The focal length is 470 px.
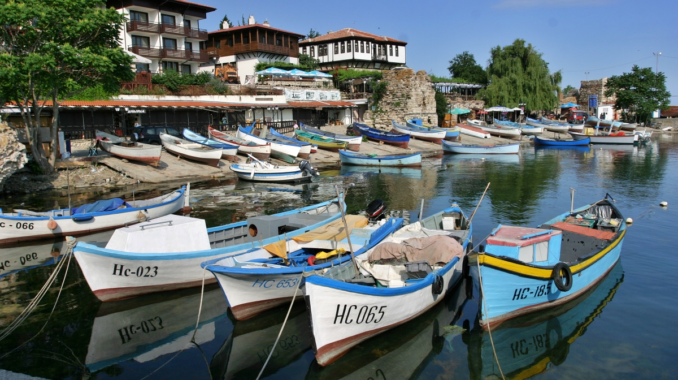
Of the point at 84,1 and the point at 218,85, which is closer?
the point at 84,1

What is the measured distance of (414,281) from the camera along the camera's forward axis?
354 inches

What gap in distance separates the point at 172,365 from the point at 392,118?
146ft

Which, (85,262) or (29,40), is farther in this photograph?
(29,40)

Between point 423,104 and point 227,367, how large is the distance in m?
45.7

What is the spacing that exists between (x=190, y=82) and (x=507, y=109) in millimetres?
37586

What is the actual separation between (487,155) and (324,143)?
14.4 metres

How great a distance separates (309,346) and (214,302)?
2.97 metres

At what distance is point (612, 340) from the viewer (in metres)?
8.68

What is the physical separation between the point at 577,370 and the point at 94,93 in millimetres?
32534

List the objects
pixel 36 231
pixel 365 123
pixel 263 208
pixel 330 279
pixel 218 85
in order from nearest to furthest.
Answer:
pixel 330 279 → pixel 36 231 → pixel 263 208 → pixel 218 85 → pixel 365 123

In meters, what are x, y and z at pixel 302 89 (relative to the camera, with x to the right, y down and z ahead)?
(-3.65, -10.09, 47.16)

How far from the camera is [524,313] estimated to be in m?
9.38

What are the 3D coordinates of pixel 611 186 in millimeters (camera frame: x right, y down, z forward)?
(13756, -186, 23828)

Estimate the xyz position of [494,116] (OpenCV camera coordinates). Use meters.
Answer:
(20.80, -9.78, 62.97)

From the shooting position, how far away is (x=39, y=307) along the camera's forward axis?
995cm

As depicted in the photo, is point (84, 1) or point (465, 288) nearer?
point (465, 288)

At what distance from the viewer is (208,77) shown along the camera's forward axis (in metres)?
41.4

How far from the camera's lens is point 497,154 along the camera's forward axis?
40.0 meters

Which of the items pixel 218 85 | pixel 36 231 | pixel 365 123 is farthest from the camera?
pixel 365 123

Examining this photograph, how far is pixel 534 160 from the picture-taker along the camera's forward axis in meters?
36.0

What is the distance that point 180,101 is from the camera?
117 feet

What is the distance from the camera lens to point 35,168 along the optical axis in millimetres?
22812
